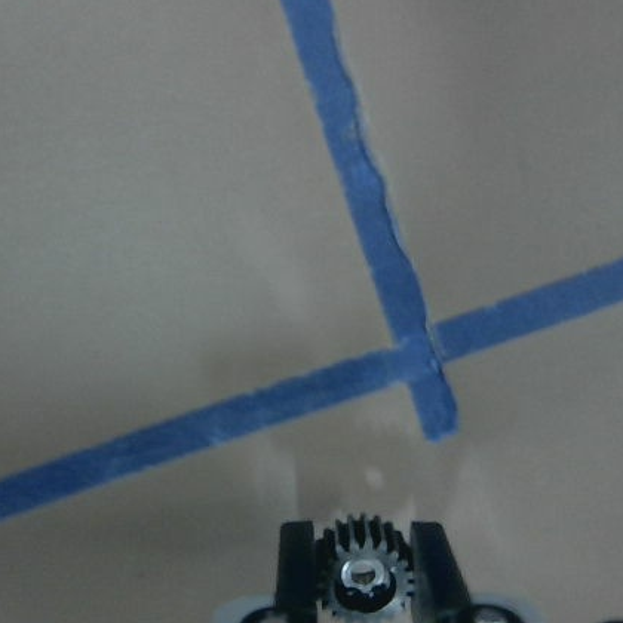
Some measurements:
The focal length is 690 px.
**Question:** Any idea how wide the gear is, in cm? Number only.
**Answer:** 1.7

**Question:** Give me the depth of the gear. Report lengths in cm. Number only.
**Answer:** 14.2

